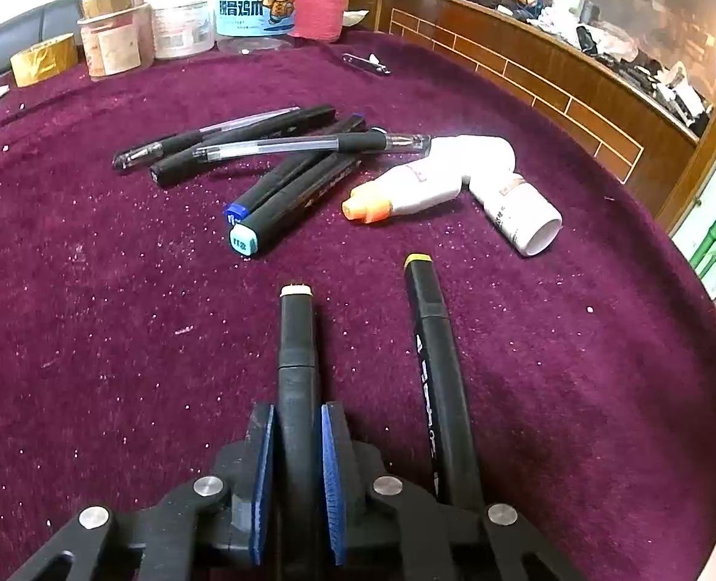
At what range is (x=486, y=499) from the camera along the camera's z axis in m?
0.117

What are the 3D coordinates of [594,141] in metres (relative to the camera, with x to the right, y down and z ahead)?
(0.564, -0.349, 0.705)

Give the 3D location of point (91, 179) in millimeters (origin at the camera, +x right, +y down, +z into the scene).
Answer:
(-167, -76, 190)

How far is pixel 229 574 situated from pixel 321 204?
17.8cm

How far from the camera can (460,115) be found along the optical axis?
12.40 inches

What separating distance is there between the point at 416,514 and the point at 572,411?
12.2 centimetres

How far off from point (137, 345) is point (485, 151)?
0.229m

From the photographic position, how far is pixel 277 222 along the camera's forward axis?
17.1cm

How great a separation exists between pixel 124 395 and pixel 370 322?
0.337 ft

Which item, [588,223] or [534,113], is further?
[534,113]

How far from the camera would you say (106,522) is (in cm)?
5.1

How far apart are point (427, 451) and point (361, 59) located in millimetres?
402

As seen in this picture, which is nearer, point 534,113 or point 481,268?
point 481,268

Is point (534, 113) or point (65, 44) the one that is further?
point (65, 44)

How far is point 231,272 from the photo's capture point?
6.32 inches

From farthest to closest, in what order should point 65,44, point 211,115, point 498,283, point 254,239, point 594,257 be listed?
point 65,44
point 211,115
point 594,257
point 498,283
point 254,239

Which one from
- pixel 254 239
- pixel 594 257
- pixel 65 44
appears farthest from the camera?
pixel 65 44

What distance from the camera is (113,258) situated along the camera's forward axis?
15.4cm

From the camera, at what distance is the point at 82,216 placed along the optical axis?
16.8 centimetres

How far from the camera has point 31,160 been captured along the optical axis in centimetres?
19.8

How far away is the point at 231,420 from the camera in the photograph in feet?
0.392

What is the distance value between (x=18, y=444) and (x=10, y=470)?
11 millimetres

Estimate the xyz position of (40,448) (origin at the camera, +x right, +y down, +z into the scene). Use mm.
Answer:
(-114, 57, 92)
